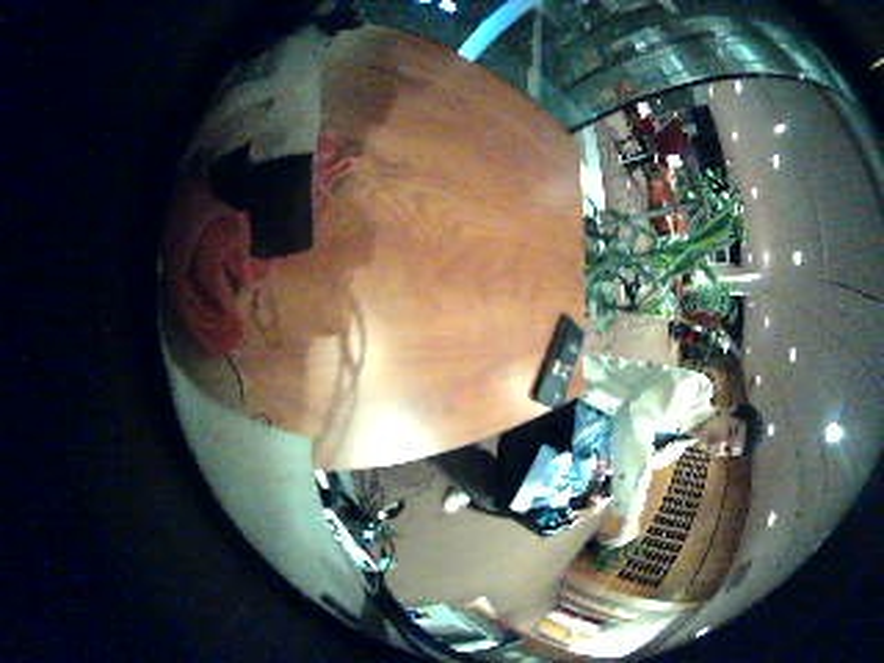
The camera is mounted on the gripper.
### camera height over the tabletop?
It's 0.222 meters up.

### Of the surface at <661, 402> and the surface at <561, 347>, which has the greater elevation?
It's the surface at <661, 402>.

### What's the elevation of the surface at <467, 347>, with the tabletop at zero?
It's 0.000 meters up.

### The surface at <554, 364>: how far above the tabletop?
It's 0.016 meters up.

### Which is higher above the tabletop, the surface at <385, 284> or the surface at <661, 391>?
It's the surface at <661, 391>.

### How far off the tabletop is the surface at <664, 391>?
Its height is 0.132 meters.

